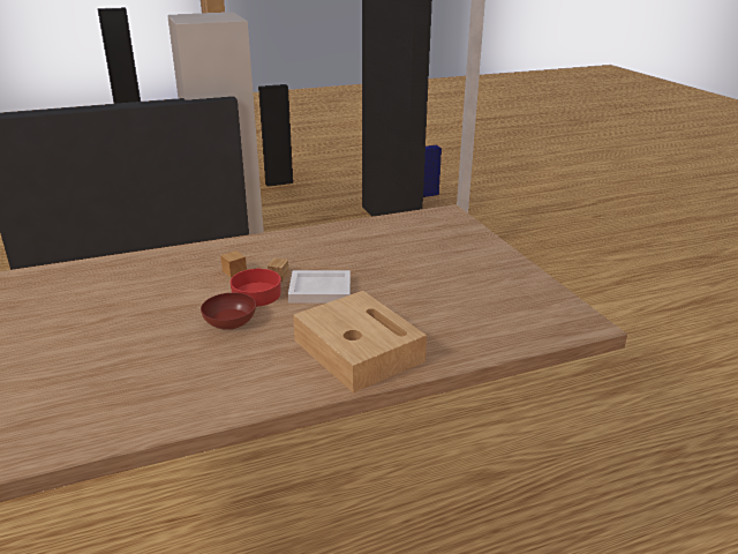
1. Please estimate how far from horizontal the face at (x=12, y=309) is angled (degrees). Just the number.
0
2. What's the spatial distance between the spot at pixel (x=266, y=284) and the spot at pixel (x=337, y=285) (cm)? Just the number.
12.6
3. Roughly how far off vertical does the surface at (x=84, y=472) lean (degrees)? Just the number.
0
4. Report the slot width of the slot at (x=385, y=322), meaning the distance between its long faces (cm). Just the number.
1.7
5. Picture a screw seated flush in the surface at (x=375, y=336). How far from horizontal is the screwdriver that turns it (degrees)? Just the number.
90
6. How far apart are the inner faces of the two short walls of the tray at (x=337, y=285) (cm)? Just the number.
8.5
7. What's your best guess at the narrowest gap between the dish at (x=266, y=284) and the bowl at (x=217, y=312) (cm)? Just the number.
0.6
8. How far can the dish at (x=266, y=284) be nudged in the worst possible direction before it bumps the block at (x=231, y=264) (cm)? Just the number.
3.9
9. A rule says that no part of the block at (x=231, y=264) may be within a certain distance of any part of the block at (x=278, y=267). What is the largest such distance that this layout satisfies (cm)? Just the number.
4.8
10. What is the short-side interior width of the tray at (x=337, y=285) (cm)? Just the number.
6.7
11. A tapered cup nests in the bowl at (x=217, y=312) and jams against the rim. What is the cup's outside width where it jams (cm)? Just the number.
8.4
